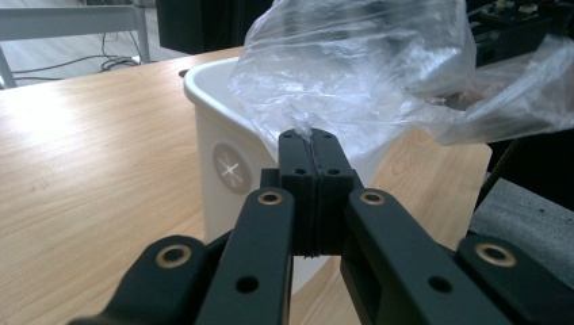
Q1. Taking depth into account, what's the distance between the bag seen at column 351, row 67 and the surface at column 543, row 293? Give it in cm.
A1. About 11.1cm, straight-line.

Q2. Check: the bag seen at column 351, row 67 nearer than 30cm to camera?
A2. yep

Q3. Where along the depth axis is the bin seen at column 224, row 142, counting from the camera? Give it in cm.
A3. I'd say 17.0cm.

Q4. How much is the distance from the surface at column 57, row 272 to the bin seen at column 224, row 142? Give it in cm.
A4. ~18.1cm

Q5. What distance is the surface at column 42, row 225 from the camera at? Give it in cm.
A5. 25.7cm or so.

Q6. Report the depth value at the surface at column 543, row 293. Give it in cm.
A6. Roughly 4.9cm.

